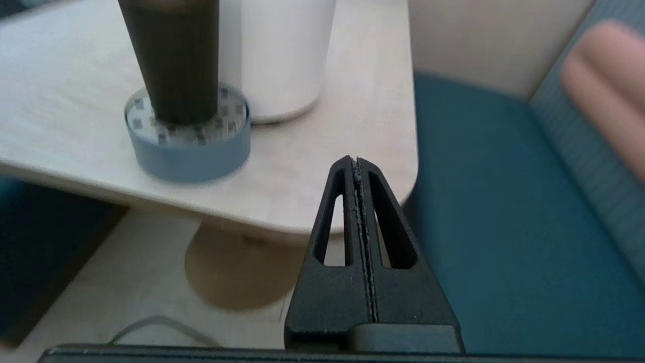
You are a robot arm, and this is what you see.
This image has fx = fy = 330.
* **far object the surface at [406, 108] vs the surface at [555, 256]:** The surface at [555, 256].
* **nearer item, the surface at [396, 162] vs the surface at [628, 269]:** The surface at [396, 162].
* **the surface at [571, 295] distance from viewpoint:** 68cm.
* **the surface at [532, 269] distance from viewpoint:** 71cm.
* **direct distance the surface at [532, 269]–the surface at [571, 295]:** 8cm.
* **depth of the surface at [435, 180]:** 88cm.
